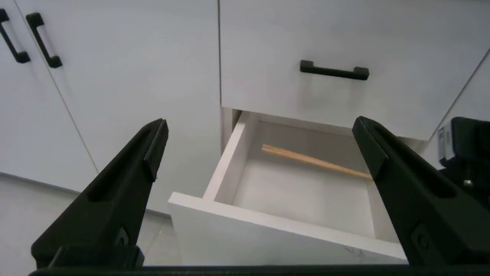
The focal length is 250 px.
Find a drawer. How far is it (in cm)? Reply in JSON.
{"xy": [417, 41], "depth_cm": 34.5}
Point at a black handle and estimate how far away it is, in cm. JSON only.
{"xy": [360, 73], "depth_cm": 37.1}
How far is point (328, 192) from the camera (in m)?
0.557
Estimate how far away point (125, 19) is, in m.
0.422
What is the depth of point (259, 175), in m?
0.581
